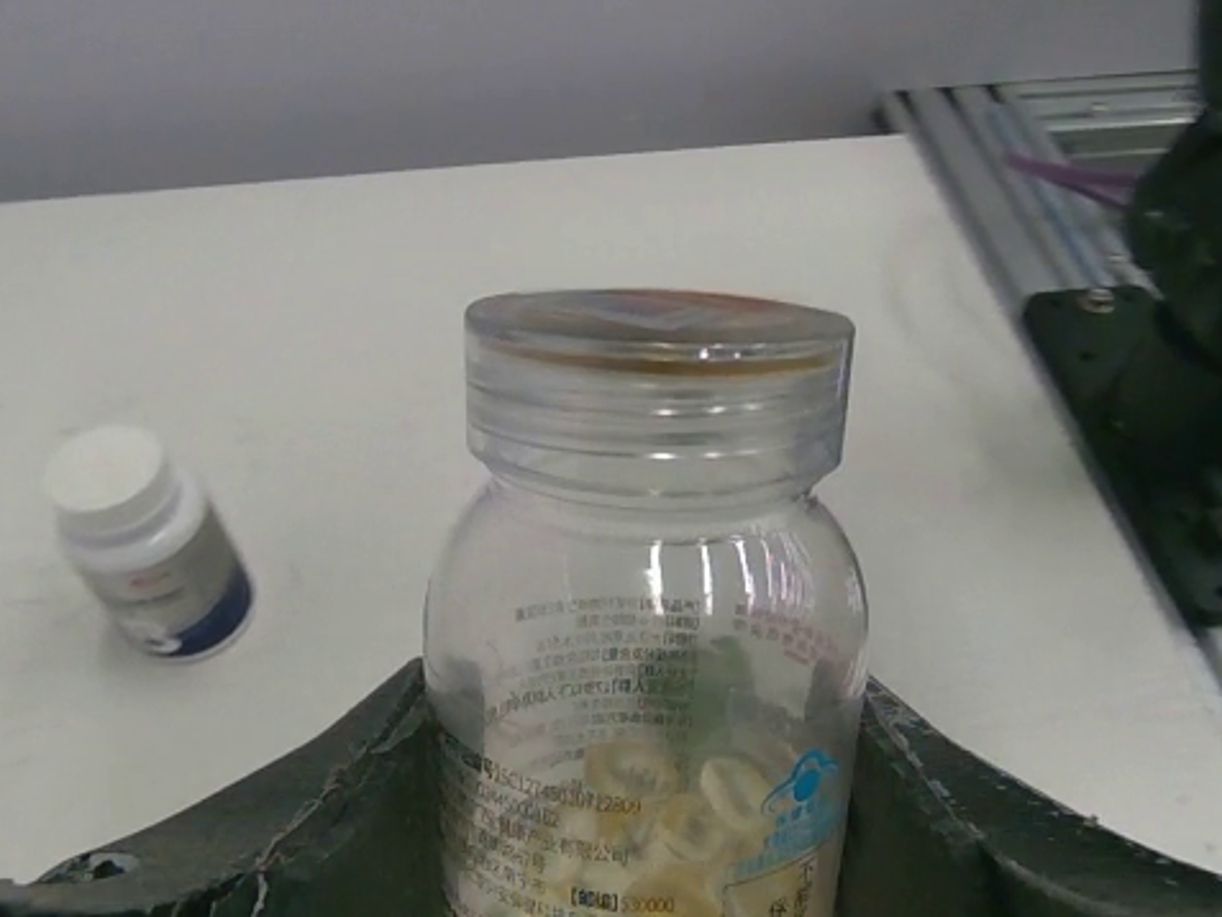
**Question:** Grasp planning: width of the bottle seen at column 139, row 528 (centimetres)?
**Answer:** 4.8 cm

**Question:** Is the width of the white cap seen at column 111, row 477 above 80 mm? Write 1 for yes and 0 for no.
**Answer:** 0

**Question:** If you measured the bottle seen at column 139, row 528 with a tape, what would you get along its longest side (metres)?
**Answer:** 0.093 m

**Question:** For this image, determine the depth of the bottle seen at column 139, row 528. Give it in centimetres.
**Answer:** 33.1 cm

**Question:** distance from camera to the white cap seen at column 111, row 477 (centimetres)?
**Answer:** 32.7 cm

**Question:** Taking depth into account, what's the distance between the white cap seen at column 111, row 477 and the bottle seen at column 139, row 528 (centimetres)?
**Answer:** 1.9 cm

